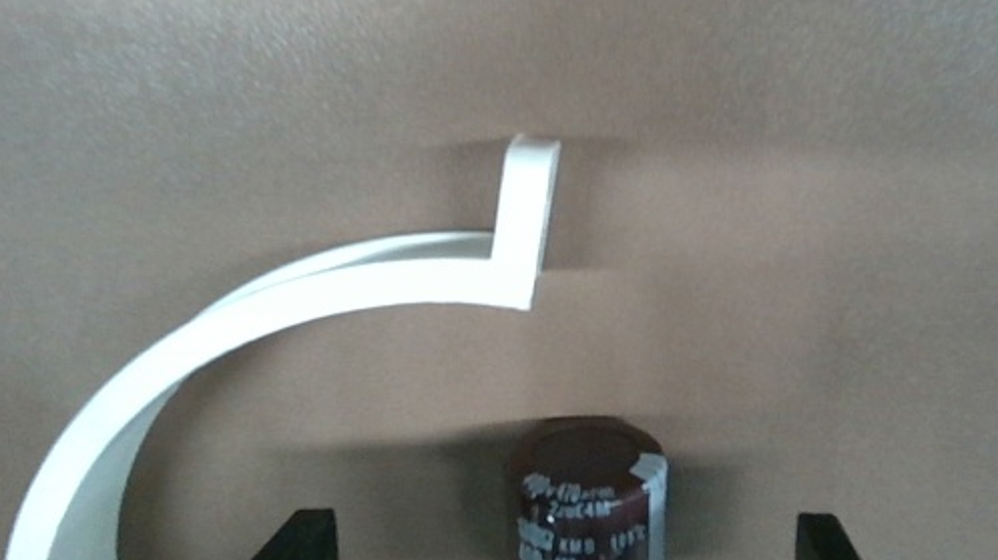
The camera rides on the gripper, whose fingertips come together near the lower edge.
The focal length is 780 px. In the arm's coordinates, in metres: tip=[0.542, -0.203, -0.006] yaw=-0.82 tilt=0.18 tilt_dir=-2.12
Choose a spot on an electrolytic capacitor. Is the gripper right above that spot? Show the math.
Electrolytic capacitor: at (585, 556)
Spot straight below the gripper: (565, 555)
Offset right in the picture ≈ 0.004 m
Offset up in the picture ≈ 0.021 m
Picture right, in the arm's axes = (cos(yaw), sin(yaw)) = (cos(-0.82), sin(-0.82)) = (0.682, -0.731)
Picture up, in the arm's axes = (-sin(yaw), cos(yaw)) = (0.731, 0.682)
Move = offset right × picture right + offset up × picture up = 0.004 × (0.682, -0.731) + 0.021 × (0.731, 0.682) = (0.018, 0.011) m
Goal = tip + move = (0.542, -0.203) + (0.018, 0.011) = (0.560, -0.192) m
Distance to move = √(0.018² + 0.011²) = 0.021 m
Lined up (within 0.02 m)? 0.021 ≥ 0.02, so no
